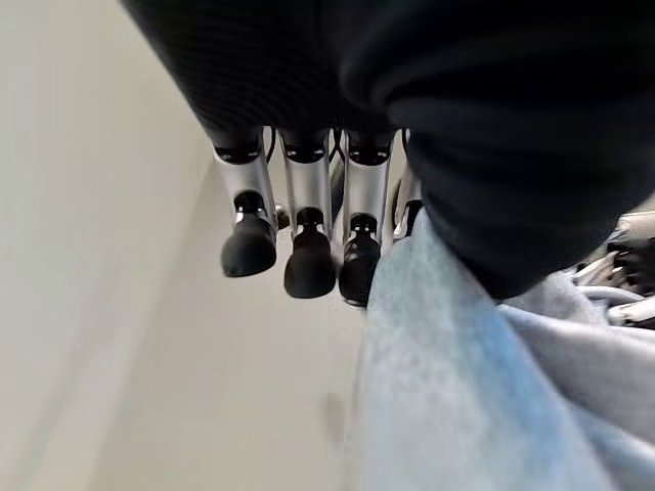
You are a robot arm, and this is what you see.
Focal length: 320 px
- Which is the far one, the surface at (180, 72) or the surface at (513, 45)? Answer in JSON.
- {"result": "surface at (180, 72)"}
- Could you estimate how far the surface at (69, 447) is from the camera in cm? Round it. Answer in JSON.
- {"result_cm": 23}
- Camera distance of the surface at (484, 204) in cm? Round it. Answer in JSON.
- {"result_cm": 7}
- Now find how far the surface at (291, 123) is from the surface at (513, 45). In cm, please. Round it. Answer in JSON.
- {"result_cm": 5}
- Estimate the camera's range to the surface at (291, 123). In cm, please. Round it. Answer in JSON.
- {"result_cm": 8}
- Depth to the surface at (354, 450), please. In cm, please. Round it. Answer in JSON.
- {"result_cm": 8}
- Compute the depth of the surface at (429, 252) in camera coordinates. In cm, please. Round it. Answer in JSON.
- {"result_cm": 9}
